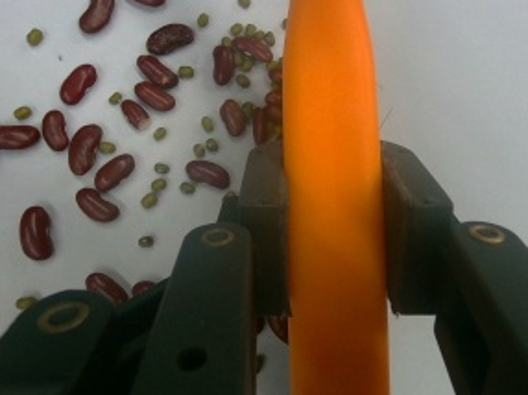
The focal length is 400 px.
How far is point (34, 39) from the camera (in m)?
0.138
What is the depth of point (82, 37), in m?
0.143
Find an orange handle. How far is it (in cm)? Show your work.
Location: (338, 322)
Endpoints: (289, 180), (381, 177)
Size in pixels = sqrt((381 - 289)^2 + (180 - 177)^2) = 92 px
True size: about 1.8 cm
Depth = focal length * true size / size in pixels = 400 * 1.8 / 92 = 7.8 cm
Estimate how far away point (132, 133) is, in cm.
14.3
